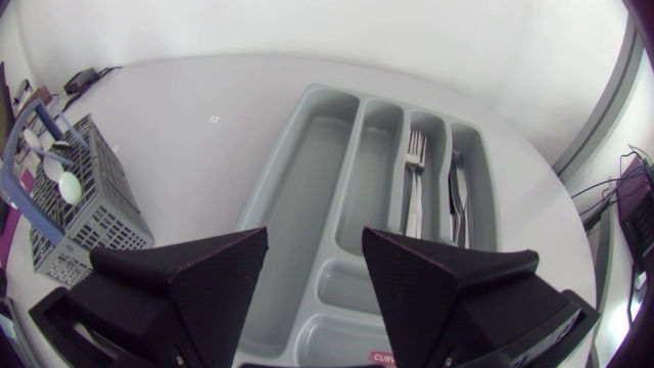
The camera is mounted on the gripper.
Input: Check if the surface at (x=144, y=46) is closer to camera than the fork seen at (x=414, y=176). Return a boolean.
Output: False
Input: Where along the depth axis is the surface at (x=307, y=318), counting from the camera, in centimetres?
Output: 17
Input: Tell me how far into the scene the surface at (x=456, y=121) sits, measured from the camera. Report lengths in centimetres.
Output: 30
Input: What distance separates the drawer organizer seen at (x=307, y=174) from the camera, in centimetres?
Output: 30
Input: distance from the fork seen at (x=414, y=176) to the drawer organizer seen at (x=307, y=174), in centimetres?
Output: 14
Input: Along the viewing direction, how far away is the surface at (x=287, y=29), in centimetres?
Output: 49
